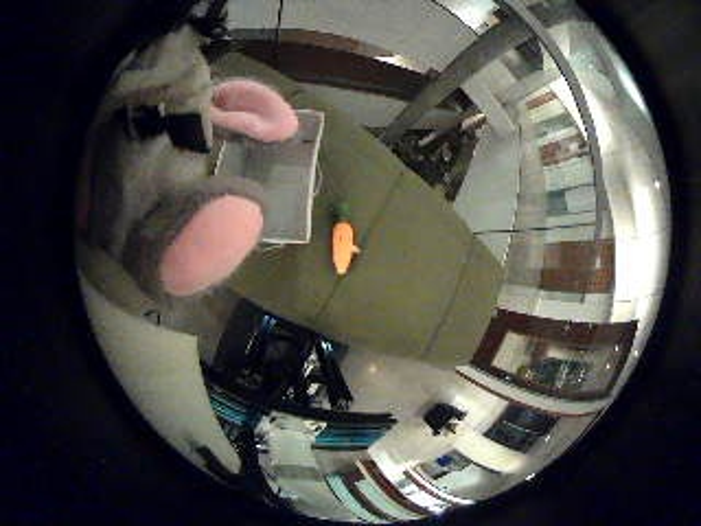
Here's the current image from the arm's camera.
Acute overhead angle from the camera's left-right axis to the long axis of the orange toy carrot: 87°
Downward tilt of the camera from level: 72°
